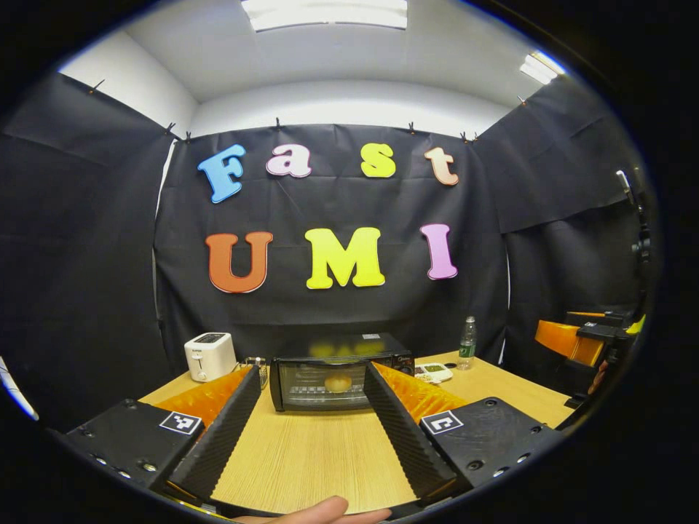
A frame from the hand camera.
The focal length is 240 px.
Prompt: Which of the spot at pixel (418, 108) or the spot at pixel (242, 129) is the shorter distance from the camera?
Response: The spot at pixel (242, 129).

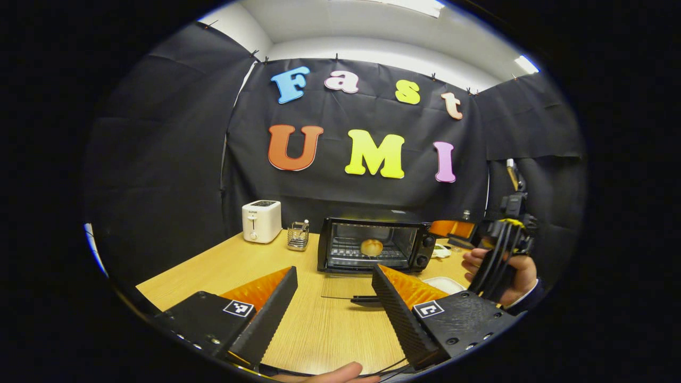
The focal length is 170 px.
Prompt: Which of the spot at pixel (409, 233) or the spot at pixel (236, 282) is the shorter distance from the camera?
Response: The spot at pixel (236, 282).

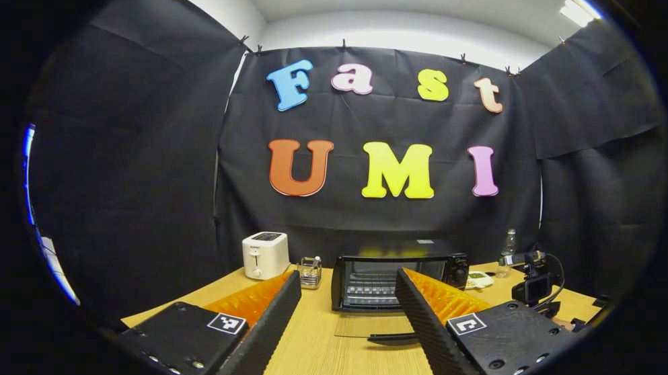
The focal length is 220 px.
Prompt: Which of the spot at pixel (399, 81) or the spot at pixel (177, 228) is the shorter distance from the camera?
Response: The spot at pixel (177, 228).

